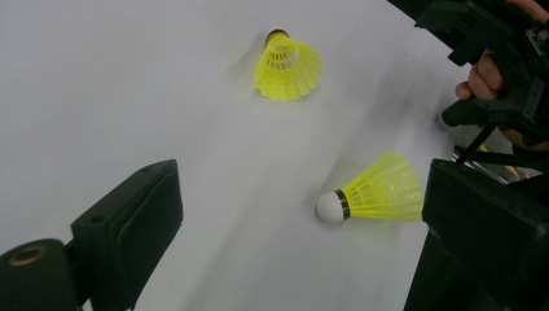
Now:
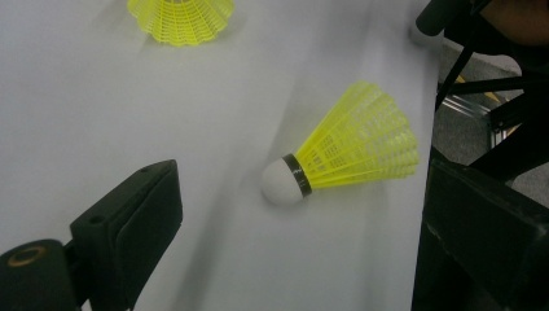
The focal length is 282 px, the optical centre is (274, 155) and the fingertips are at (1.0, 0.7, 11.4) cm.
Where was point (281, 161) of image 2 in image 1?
[333, 192]
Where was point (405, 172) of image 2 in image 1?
[414, 218]
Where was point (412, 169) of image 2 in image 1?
[419, 216]
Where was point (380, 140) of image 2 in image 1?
[401, 194]
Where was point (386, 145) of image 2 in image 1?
[404, 198]
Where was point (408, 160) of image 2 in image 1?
[417, 210]
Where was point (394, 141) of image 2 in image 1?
[410, 197]
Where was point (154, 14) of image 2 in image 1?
[263, 76]
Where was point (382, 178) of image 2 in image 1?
[398, 219]
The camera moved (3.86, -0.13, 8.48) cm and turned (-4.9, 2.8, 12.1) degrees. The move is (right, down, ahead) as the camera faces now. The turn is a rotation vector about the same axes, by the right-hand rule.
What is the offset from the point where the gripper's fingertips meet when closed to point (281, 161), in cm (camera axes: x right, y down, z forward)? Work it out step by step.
Match in image 1: (333, 192)
Lens distortion: small
With the camera's turn undone = (333, 192) rotated by (4.9, -2.8, -12.1) degrees = (322, 156)
Parallax in x = 322 - 281 = 41 px
Pixels from centre = 322 - 274 = 48 px
Depth = (focal length · move right - pixels from centre · move ahead) / parallax = (282 · 3.86 - 48 · 8.48) / 41 = (1088.52 - 407.04) / 41 = 681.48 / 41 = 16.6 cm
Right of the camera = (x - centre x) · depth / focal length = (281 - 274) · 16.6 / 282 = 0.4 cm
Down from the camera = (y - centre y) · depth / focal length = (161 - 155) · 16.6 / 282 = 0.4 cm
Offset = (right, down, depth) - fingertips = (0.4, 0.4, 16.6) - (1.0, 0.7, 11.4) = (-0.6, -0.3, 5.2) cm
Would closing now pinch that exact spot? no
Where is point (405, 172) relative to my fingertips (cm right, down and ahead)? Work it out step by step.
Match in image 1: (414, 218)
Lens distortion: small
With the camera's turn undone = (414, 218) rotated by (4.9, -2.8, -12.1) degrees = (403, 164)
Parallax in y = 164 - 172 = -8 px, too small to triangulate
Estimated depth ≈ 15.4 cm
Right of the camera = (x - centre x) · depth / focal length = (405 - 274) · 15.4 / 282 = 7.2 cm
Down from the camera = (y - centre y) · depth / focal length = (172 - 155) · 15.4 / 282 = 0.9 cm
Offset = (right, down, depth) - fingertips = (7.2, 0.9, 15.4) - (1.0, 0.7, 11.4) = (6.2, 0.2, 4.0) cm
Would closing now pinch that exact spot? no
